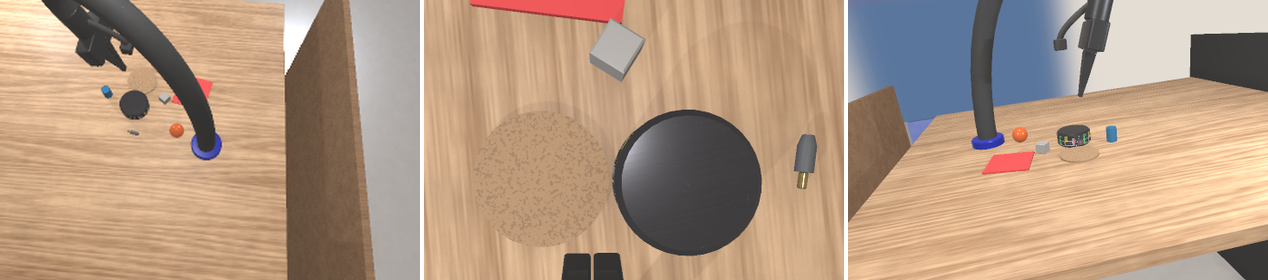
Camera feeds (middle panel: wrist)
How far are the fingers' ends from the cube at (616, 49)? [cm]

14.2

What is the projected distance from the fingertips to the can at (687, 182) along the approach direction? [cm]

9.2

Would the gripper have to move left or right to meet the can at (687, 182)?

right

